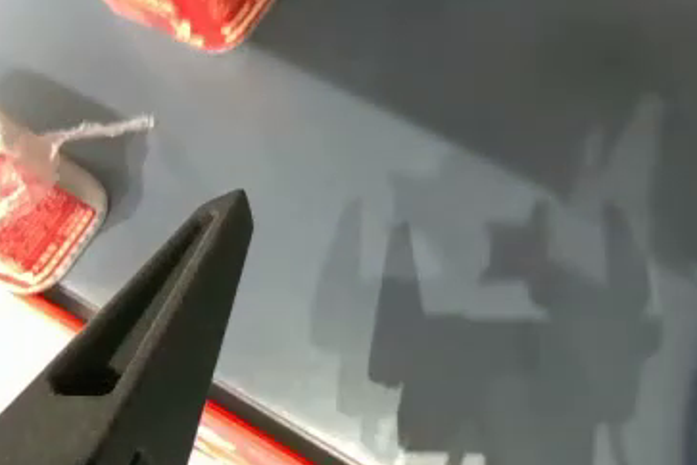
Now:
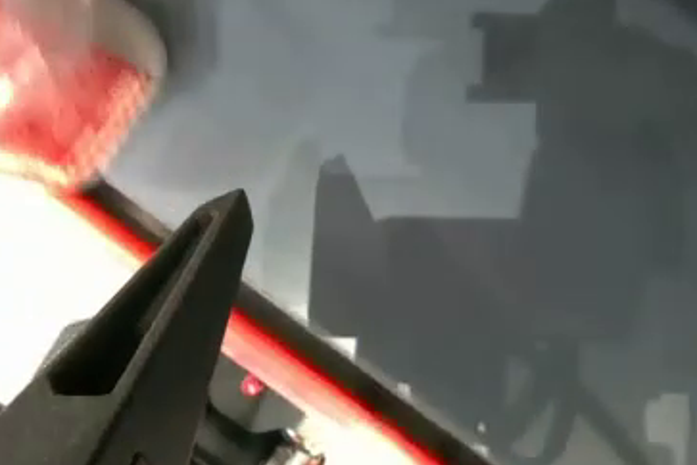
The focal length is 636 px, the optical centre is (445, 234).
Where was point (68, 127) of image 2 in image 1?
[39, 241]
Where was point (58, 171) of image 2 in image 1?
[28, 274]
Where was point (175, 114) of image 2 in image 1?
[113, 236]
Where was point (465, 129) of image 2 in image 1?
[307, 224]
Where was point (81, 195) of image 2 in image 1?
[44, 297]
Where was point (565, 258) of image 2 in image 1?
[378, 298]
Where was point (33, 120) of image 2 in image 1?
[17, 234]
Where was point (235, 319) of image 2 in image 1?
hidden
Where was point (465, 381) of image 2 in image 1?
[316, 391]
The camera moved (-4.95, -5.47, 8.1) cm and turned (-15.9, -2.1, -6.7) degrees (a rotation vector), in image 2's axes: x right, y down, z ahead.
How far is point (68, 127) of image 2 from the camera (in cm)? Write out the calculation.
Same point in image 1: (39, 241)
Lens distortion: small
With the camera's turn undone = (39, 241) rotated by (15.9, 2.1, 6.7) degrees = (66, 14)
Shift in y = 14 - 127 = -113 px
Pixels from centre = 14 - 234 = -220 px
Depth = (focal length * move down - pixels from centre * move ahead) / shift = (636 * (-5.47) - (-220) * 8.1) / (-113) = (-3478.92 - (-1782)) / (-113) = -1696.92 / (-113) = 15.0 cm
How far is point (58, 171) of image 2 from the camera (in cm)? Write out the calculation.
Same point in image 1: (28, 274)
Lens distortion: small
With the camera's turn undone = (28, 274) rotated by (15.9, 2.1, 6.7) degrees = (57, 48)
Shift in y = 48 - 171 = -123 px
Pixels from centre = 48 - 234 = -186 px
Depth = (focal length * move down - pixels from centre * move ahead) / shift = (636 * (-5.47) - (-186) * 8.1) / (-123) = (-3478.92 - (-1506.6)) / (-123) = -1972.32 / (-123) = 16.0 cm
